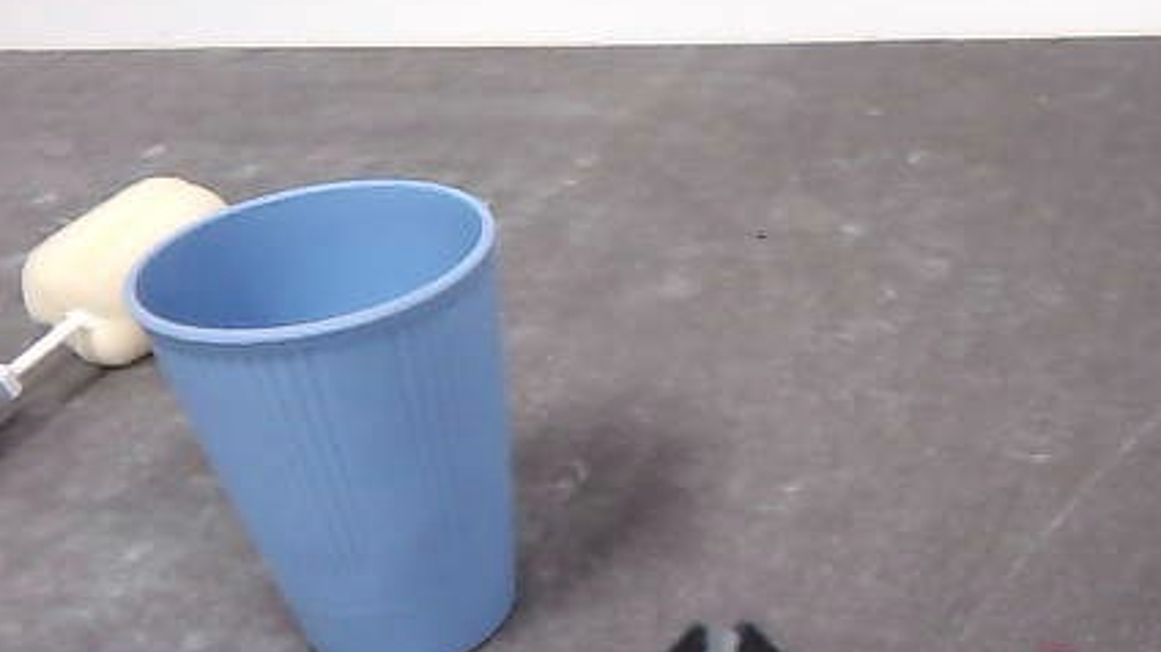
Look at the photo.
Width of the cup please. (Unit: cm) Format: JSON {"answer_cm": 7}
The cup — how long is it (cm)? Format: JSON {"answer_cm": 12}
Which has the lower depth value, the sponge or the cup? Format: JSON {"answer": "cup"}
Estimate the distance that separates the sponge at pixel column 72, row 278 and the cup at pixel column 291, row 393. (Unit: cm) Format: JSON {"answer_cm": 24}
